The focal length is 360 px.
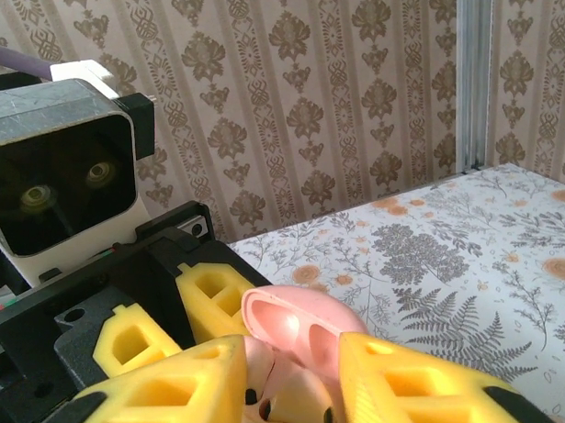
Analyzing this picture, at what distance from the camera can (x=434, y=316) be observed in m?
0.381

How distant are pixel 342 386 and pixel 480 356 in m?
0.303

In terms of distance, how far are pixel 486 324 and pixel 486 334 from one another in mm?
14

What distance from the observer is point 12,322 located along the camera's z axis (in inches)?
4.39

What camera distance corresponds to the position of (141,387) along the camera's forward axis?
0.067 m

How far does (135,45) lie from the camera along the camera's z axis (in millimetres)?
542

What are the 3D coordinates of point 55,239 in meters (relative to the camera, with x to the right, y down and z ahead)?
(-0.071, 0.009, 0.112)

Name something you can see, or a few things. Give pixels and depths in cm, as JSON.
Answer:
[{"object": "lid", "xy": [305, 319], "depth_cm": 9.9}]

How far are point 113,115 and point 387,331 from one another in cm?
35.5

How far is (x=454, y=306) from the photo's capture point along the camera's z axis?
38.6 centimetres

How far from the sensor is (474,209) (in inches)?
21.38

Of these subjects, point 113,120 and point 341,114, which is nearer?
point 113,120

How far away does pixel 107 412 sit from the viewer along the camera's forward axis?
0.058m

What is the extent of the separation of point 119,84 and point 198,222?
1.579ft

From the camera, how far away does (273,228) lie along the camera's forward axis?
0.714m

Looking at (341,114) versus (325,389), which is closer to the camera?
(325,389)

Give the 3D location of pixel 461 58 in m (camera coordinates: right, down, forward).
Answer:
(0.327, -0.280, 0.644)

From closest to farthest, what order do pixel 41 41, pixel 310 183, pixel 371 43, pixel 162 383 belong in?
1. pixel 162 383
2. pixel 41 41
3. pixel 371 43
4. pixel 310 183
